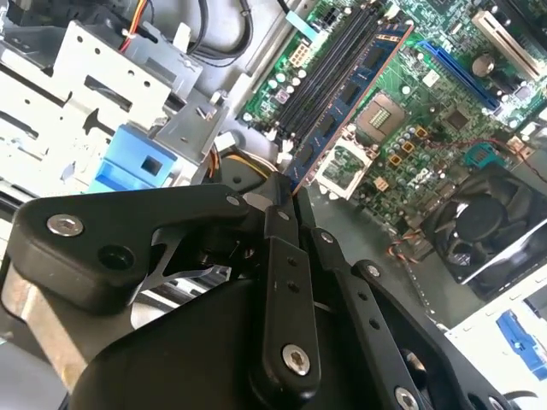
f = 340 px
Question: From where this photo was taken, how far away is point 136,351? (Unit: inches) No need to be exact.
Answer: 2 in, roughly.

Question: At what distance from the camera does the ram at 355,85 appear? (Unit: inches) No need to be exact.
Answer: It's roughly 6 in from the lens.

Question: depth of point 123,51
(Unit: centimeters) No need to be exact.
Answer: Looks like 28 cm.

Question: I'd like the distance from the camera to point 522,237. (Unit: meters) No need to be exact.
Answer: It's 0.25 m away.

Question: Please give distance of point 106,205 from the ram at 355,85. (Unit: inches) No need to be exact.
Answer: That's roughly 4 in.

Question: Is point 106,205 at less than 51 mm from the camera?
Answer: No

